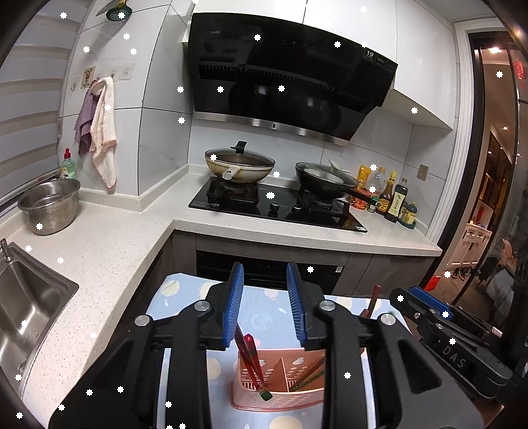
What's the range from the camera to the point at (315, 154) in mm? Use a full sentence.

The camera sees the point at (315, 154) at a depth of 1150 mm.

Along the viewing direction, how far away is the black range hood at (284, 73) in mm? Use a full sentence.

The black range hood at (284, 73) lies at roughly 687 mm from the camera.

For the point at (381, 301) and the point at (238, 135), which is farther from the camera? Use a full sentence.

Of the two, the point at (381, 301) and the point at (238, 135), the farther is the point at (238, 135).

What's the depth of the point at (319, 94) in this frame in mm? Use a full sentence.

The camera depth at the point at (319, 94) is 833 mm.

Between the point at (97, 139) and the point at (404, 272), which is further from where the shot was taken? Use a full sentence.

Of the point at (404, 272) and the point at (97, 139), the one with the larger depth is the point at (404, 272).

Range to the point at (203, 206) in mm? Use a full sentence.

The distance between the lens and the point at (203, 206) is 740 mm.

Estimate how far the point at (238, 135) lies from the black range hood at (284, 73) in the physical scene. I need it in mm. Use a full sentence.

As the crow flies, the black range hood at (284, 73) to the point at (238, 135) is 480 mm.

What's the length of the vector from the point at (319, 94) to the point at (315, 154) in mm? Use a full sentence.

The point at (315, 154) lies at a distance from the point at (319, 94) of about 386 mm.

